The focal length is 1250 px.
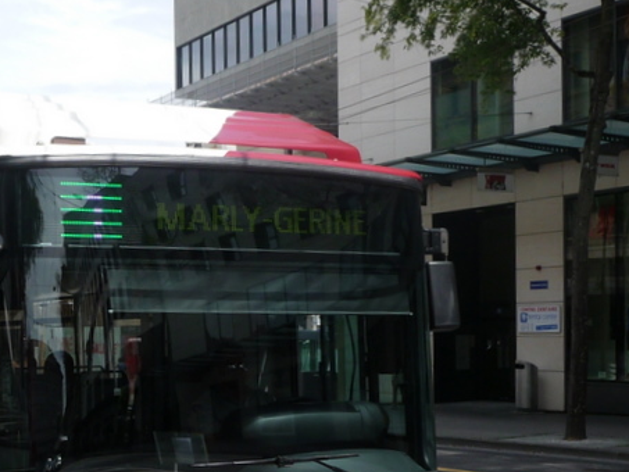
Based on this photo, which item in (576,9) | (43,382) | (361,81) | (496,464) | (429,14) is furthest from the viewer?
(361,81)

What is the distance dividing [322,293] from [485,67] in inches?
647

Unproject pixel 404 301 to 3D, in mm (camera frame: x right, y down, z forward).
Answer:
(421, 312, 5891)

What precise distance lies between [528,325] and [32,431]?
23.6 meters

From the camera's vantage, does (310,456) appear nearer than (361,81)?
Yes

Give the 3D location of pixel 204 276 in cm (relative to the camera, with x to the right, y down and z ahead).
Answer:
(-47, 18, 533)

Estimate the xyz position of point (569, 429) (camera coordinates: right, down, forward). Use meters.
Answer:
(4.06, 3.10, 20.07)

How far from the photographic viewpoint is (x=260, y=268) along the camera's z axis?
5.47 m

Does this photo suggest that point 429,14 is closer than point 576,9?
Yes

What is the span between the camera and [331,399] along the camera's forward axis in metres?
5.65

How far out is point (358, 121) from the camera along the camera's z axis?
32.7m

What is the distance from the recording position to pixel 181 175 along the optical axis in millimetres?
5402

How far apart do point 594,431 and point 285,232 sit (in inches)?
684

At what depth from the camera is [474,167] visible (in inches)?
1129

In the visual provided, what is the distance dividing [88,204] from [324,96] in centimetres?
3306

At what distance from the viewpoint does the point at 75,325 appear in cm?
504

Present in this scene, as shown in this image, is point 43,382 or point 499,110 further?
point 499,110

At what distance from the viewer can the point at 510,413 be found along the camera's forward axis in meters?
27.3

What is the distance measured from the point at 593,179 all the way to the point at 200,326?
15.5 metres

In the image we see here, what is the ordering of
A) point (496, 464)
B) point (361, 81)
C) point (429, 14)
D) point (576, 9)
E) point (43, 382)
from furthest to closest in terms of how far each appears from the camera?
point (361, 81), point (576, 9), point (429, 14), point (496, 464), point (43, 382)

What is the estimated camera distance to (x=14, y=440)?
4.92 metres

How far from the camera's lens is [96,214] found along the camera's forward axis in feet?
17.0

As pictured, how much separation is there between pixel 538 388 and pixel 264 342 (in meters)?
22.8
